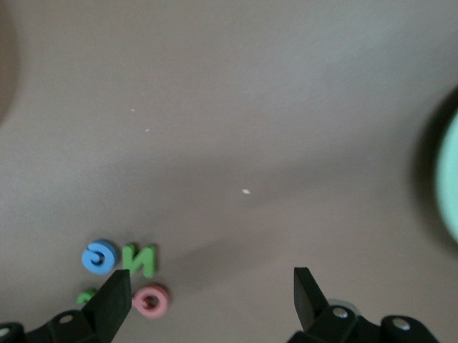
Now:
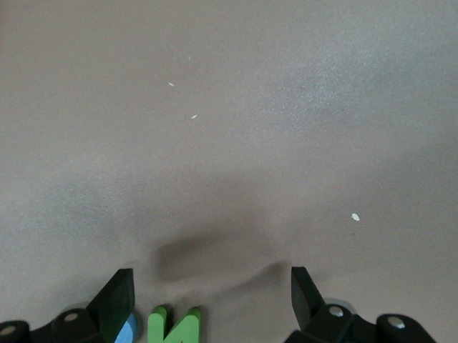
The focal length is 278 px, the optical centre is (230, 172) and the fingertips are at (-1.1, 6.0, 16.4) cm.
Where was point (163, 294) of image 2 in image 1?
[132, 235]
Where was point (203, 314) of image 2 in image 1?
[156, 249]
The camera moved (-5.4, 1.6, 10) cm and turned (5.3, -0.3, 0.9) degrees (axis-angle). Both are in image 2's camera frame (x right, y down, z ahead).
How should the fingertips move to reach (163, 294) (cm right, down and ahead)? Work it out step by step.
In image 1: (132, 235)
Lens distortion: small
With the camera's turn undone = (132, 235) rotated by (-5.3, 0.3, -0.9) degrees = (132, 264)
Parallax in x = 132 - 163 = -31 px
Pixels from centre = 132 - 230 = -98 px
Depth = (focal length · move right - pixels from centre · move ahead) / parallax = (278 · (-5.4) - (-98) · 10) / (-31) = (-1501.2 - (-980)) / (-31) = -521.2 / (-31) = 16.8 cm
Right of the camera = (x - centre x) · depth / focal length = (163 - 230) · 16.8 / 278 = -4.0 cm
Down from the camera = (y - centre y) · depth / focal length = (294 - 172) · 16.8 / 278 = 7.4 cm
From the fingertips = (right, down, depth) - fingertips = (-4.0, 7.4, 16.8) - (-1.1, 6.0, 16.4) = (-2.9, 1.4, 0.4) cm
Between the fingers? maybe
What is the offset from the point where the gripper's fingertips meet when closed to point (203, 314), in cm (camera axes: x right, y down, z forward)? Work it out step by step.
In image 1: (156, 249)
Lens distortion: small
With the camera's turn undone = (156, 249) rotated by (-5.3, 0.3, -0.9) degrees = (157, 279)
Parallax in x = 157 - 203 = -46 px
Pixels from centre = 157 - 230 = -73 px
Depth = (focal length · move right - pixels from centre · move ahead) / parallax = (278 · (-5.4) - (-73) · 10) / (-46) = (-1501.2 - (-730)) / (-46) = -771.2 / (-46) = 16.8 cm
Right of the camera = (x - centre x) · depth / focal length = (203 - 230) · 16.8 / 278 = -1.6 cm
Down from the camera = (y - centre y) · depth / focal length = (314 - 172) · 16.8 / 278 = 8.6 cm
From the fingertips = (right, down, depth) - fingertips = (-1.6, 8.6, 16.8) - (-1.1, 6.0, 16.4) = (-0.5, 2.6, 0.4) cm
Between the fingers? no
